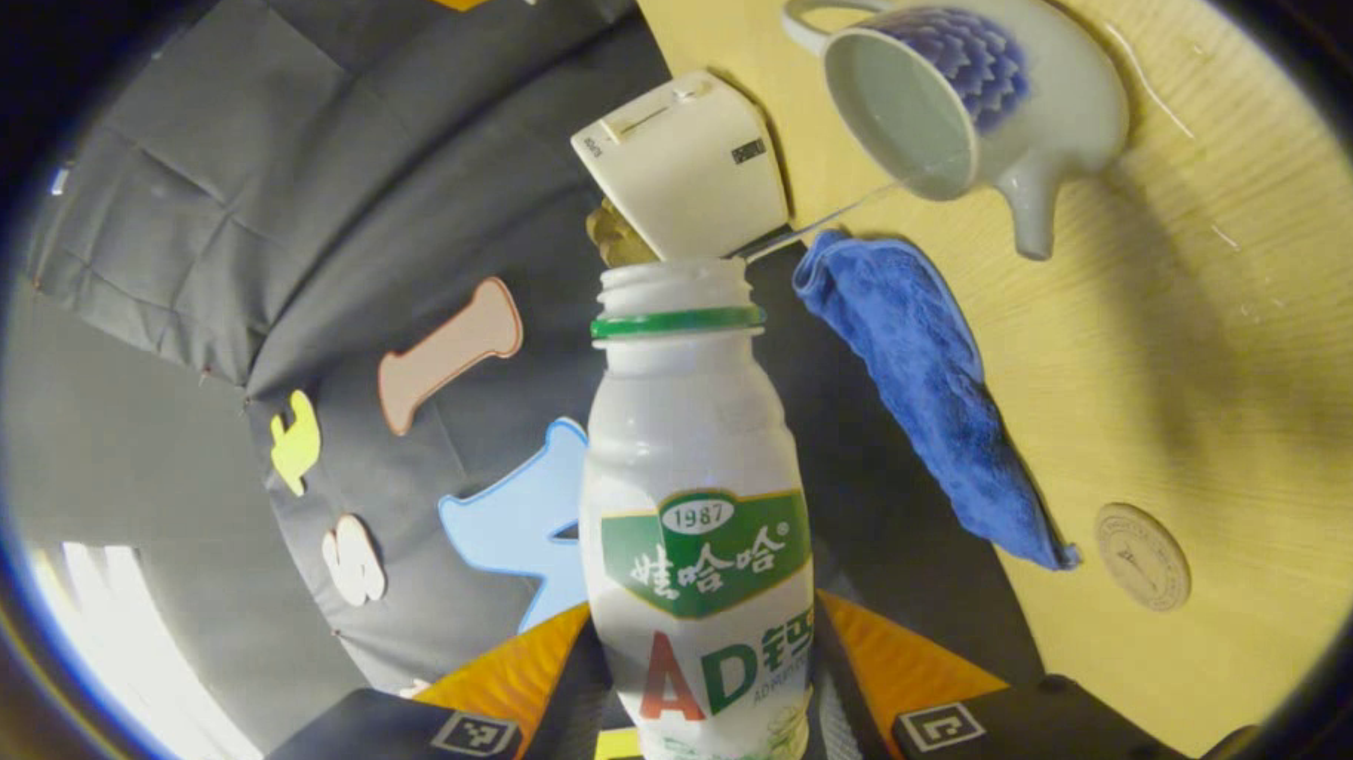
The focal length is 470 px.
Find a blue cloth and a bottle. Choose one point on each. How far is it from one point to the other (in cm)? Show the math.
Blue cloth: pixel (870, 285), depth: about 38.0 cm
Bottle: pixel (692, 514), depth: about 9.3 cm
Difference in the image plane: about 20.1 cm
Depth difference = 38.0 - 9.3 = 28.7 cm
Total distance = sqrt(difference in the image plane^2 + depth difference^2) = sqrt(20.1^2 + 28.7^2) = 35.0 cm
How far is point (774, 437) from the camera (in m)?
0.105
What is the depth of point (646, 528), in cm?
9.5
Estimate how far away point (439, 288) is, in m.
0.673
